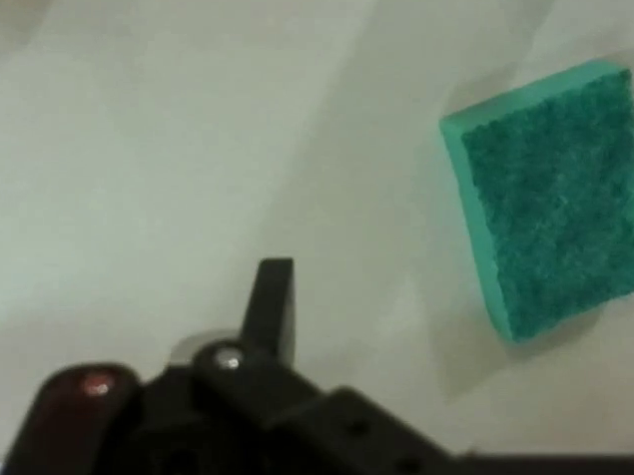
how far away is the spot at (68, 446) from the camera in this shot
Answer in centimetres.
9.7 centimetres
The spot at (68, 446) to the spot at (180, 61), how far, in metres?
0.140 metres
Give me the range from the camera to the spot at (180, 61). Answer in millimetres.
213 millimetres
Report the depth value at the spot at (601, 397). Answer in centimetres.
29.9 centimetres
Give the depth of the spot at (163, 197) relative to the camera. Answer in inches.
9.0 inches
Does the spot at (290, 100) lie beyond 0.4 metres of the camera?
Nope
